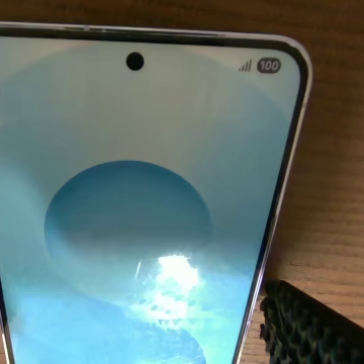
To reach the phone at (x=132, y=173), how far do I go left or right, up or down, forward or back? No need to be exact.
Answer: right: 0cm; up: 4cm; back: 0cm
